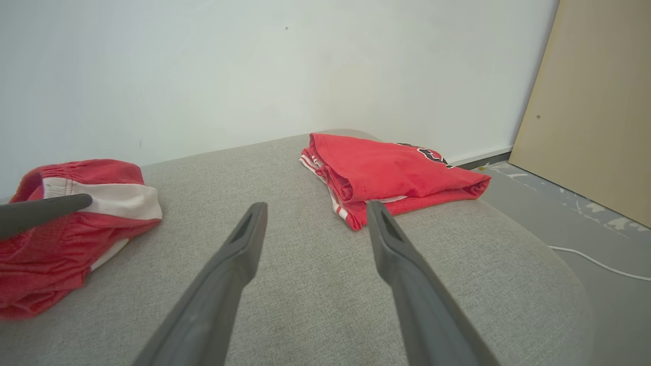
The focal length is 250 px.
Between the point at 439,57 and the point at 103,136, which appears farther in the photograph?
the point at 439,57

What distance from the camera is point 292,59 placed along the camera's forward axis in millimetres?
608

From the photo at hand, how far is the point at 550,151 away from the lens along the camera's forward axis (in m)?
0.844

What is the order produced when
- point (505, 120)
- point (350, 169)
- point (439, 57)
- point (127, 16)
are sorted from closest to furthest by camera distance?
point (350, 169), point (127, 16), point (439, 57), point (505, 120)

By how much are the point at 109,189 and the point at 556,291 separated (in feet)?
1.359

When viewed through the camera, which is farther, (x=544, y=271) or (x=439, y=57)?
(x=439, y=57)

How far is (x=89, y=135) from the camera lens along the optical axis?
54.3 centimetres

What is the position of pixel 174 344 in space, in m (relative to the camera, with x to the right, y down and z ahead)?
(-0.034, 0.032, 0.054)

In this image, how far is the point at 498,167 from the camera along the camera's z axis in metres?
0.962

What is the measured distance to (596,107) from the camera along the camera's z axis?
0.711 metres

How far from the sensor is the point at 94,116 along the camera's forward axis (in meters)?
0.530

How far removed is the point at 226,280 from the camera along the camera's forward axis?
7.2 centimetres

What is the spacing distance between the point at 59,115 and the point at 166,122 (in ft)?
0.672

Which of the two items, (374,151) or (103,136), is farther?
(103,136)

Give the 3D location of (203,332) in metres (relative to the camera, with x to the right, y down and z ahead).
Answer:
(-0.029, 0.031, 0.058)

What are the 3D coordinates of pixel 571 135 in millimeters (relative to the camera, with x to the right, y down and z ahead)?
(797, -214, 785)

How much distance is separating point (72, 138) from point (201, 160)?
371 millimetres

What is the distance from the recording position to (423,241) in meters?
0.258

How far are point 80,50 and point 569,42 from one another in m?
1.277

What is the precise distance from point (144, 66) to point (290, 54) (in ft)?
1.044

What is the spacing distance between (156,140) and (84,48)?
21.1 cm

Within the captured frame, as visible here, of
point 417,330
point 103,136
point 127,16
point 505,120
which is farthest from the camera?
point 505,120

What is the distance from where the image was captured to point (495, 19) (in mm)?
726
